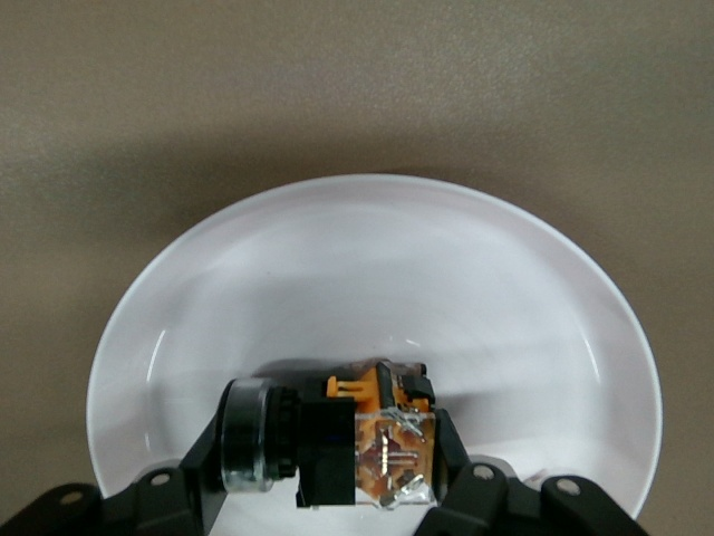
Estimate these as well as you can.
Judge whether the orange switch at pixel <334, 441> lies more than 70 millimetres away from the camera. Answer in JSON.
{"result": true}

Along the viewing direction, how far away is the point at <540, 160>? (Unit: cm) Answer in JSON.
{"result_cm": 13.2}

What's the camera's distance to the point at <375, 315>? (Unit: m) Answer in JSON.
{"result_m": 0.143}

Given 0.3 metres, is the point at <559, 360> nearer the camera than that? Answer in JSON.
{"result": true}

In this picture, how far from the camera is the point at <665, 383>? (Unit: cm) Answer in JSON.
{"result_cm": 15.3}

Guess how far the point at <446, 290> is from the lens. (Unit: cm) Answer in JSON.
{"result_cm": 14.0}

